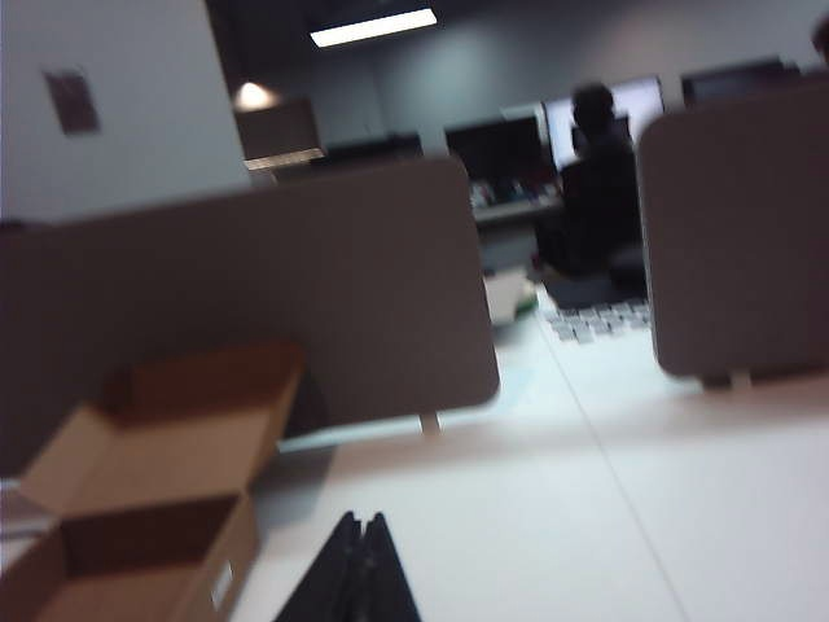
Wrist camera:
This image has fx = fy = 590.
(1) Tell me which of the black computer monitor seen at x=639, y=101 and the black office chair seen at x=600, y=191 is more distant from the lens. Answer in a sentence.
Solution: Of the black computer monitor seen at x=639, y=101 and the black office chair seen at x=600, y=191, the more distant from the viewpoint is the black computer monitor.
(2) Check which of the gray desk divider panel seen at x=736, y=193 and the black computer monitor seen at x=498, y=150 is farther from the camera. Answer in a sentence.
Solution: Out of the gray desk divider panel seen at x=736, y=193 and the black computer monitor seen at x=498, y=150, the one further from the camera is the black computer monitor.
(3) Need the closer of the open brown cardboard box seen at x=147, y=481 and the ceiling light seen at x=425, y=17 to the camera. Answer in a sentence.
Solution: Comparing the open brown cardboard box seen at x=147, y=481 and the ceiling light seen at x=425, y=17, the smaller distance from the camera belongs to the open brown cardboard box.
